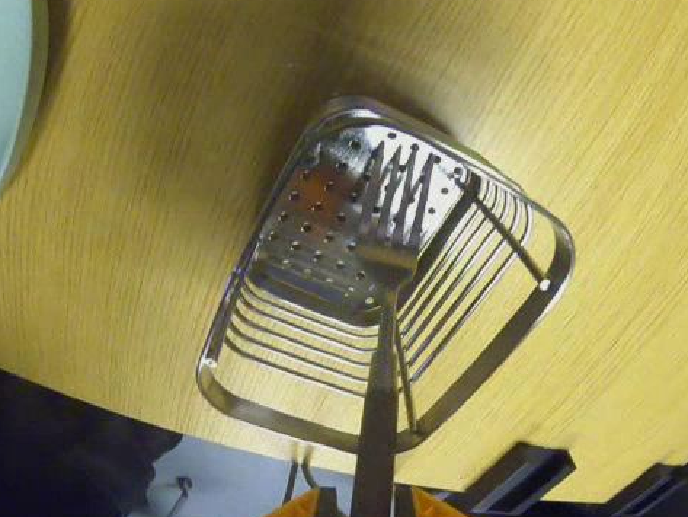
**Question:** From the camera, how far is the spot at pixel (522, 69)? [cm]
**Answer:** About 17.7 centimetres.

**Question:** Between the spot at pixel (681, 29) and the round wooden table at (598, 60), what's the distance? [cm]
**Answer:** About 5.5 centimetres.

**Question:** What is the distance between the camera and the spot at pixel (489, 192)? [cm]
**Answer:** About 19.7 centimetres.

